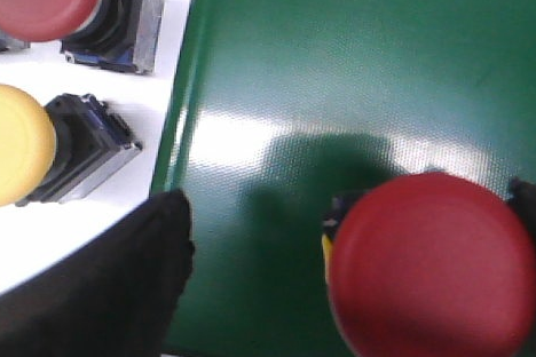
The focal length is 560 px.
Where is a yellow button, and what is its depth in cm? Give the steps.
Pixel: (17, 141)
Opposite edges: (17, 89), (17, 200)
Size in pixels = 200 - 89 = 111 px
Real size ~ 3.4 cm
Distance from the camera = focal length * real size / size in pixels = 560 * 3.4 / 111 = 17.2 cm
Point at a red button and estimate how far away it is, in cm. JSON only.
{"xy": [434, 264], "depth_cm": 9.5}
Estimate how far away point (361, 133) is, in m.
0.180
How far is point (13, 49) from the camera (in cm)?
24.8
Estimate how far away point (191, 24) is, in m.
0.187
